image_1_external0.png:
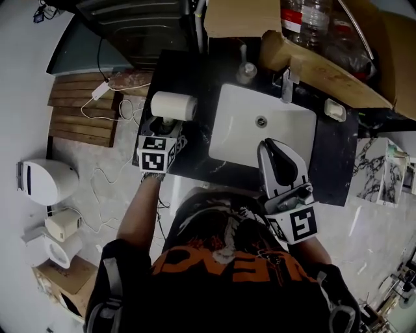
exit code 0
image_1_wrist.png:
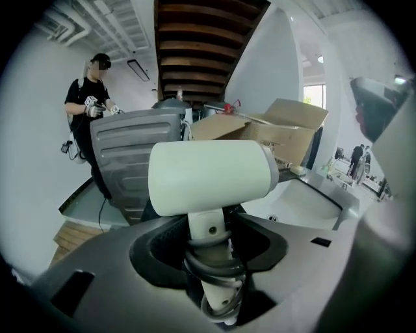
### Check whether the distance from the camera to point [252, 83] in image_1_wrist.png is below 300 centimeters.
yes

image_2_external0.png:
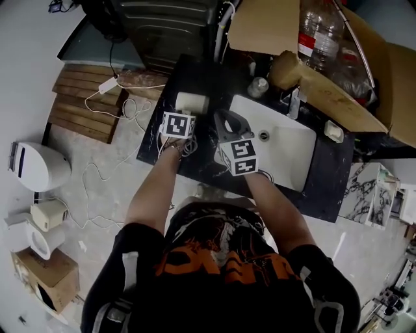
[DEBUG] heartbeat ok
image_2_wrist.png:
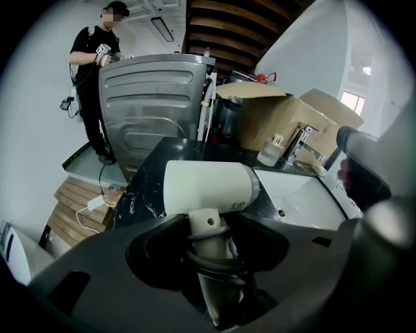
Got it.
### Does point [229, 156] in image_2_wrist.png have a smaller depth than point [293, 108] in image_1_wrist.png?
yes

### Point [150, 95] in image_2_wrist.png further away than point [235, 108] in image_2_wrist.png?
no

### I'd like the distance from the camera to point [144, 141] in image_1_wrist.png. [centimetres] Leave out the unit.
41.6

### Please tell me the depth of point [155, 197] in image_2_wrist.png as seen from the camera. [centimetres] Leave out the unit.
14.5

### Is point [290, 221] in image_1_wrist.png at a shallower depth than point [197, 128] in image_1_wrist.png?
yes

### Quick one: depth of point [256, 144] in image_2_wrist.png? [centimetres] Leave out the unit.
48.2

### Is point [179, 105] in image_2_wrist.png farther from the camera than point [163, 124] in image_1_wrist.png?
no

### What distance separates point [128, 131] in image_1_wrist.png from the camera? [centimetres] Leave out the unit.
37.6

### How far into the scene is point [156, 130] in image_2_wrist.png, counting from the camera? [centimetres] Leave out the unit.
41.1

